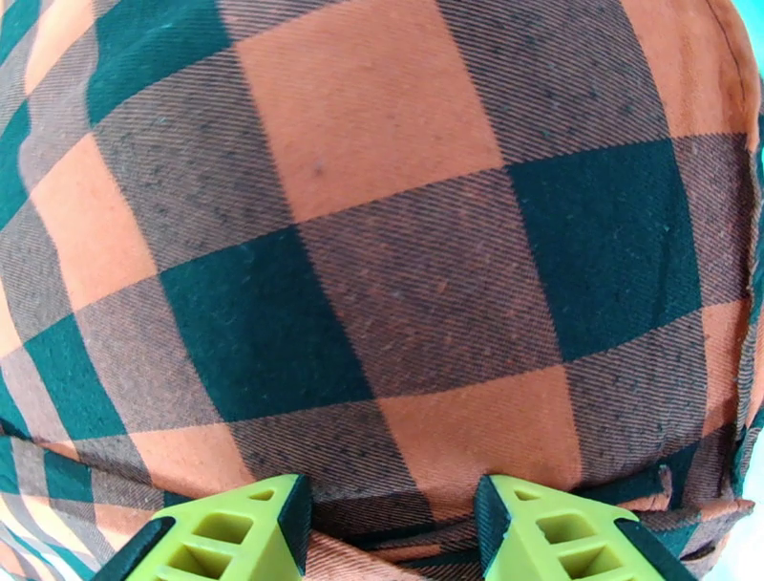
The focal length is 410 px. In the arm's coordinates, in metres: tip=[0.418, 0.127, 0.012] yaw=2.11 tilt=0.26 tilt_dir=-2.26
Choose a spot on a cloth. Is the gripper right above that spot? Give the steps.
Cloth: at (393, 250)
Where the gripper would land: (402, 492)
Offset right in the picture ≈ -0.001 m
Offset up in the picture ≈ 0.059 m
Picture right, in the arm's axes = (cos(yaw), sin(yaw)) = (cos(2.11), sin(2.11)) = (-0.513, 0.858)
Picture up, in the arm's axes = (-sin(yaw), cos(yaw)) = (-0.858, -0.513)
Move = offset right × picture right + offset up × picture up = -0.001 × (-0.513, 0.858) + 0.059 × (-0.858, -0.513) = (-0.050, -0.031) m
New position = tip + move = (0.418, 0.127) + (-0.050, -0.031) = (0.368, 0.096) m
Distance to move = √((-0.050)² + (-0.031)²) = 0.059 m
Lined up (within 0.02 m)? 0.059 ≥ 0.02, so no
